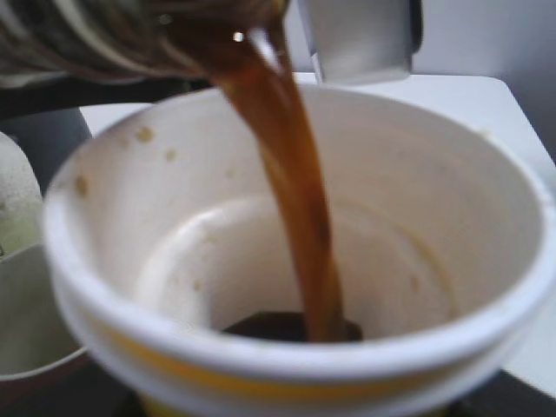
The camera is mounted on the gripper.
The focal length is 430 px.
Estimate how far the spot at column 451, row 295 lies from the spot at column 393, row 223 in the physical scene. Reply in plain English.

They're about 19 millimetres apart.

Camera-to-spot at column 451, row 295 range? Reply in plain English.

The depth is 80 millimetres.

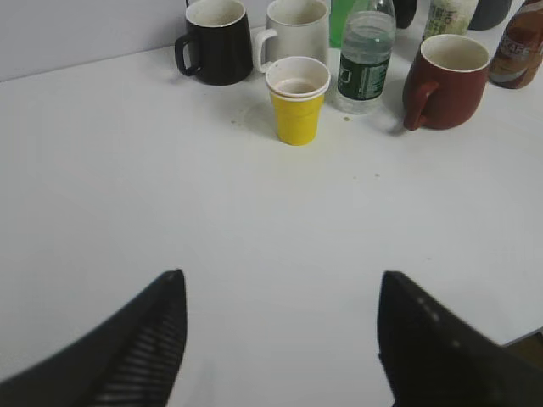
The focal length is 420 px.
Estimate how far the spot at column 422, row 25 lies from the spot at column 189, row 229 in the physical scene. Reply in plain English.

They're about 509 millimetres apart.

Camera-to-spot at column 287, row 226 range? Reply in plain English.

The depth is 424 millimetres.

